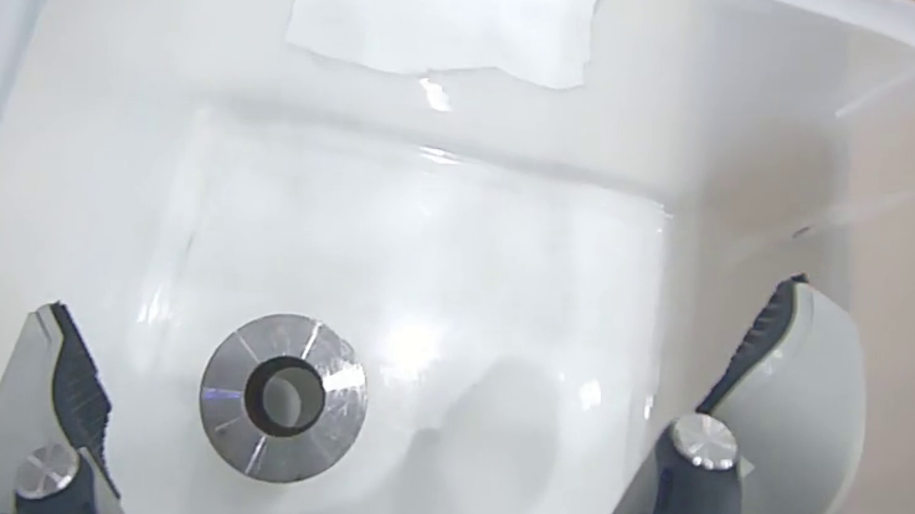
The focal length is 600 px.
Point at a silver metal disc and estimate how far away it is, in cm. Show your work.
Position in the image: (281, 387)
Edges: (283, 314), (283, 482)
Span in pixels = 482 - 314 = 168 px
Physical span ~ 3.8 cm
Depth = focal length * physical span / span in pixels = 600 * 3.8 / 168 = 13.6 cm
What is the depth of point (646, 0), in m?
0.128
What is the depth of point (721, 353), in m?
0.180
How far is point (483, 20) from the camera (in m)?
0.144
